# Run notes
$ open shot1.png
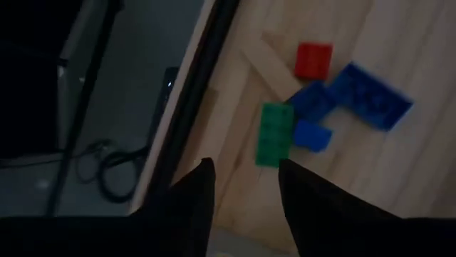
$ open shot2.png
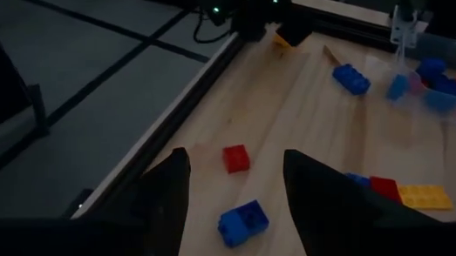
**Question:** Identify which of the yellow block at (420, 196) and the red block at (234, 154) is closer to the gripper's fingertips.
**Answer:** red block

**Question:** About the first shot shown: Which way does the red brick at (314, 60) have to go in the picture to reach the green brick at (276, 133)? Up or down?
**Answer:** down

